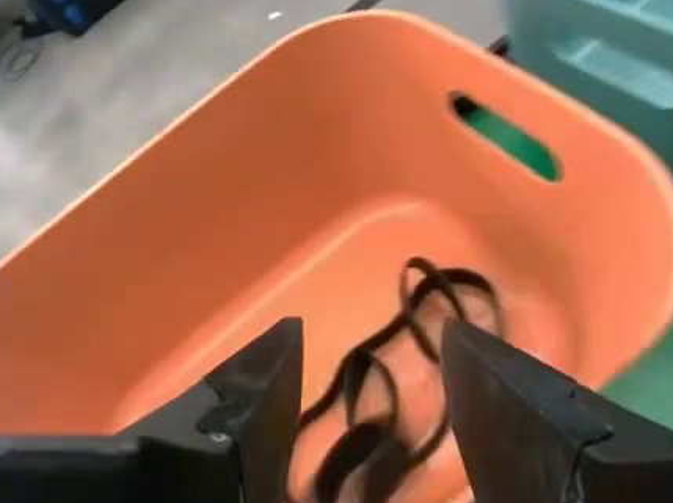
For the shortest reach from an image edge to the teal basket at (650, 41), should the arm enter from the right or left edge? right
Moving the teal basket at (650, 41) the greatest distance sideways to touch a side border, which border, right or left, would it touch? left
